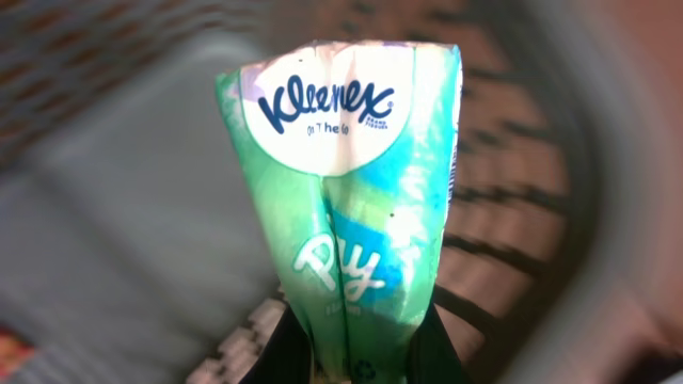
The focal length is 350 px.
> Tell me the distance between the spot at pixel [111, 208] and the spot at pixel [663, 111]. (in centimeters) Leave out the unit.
58.5
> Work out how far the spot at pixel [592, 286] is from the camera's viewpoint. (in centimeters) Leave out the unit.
50.6
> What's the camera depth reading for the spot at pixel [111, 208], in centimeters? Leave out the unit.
30.3
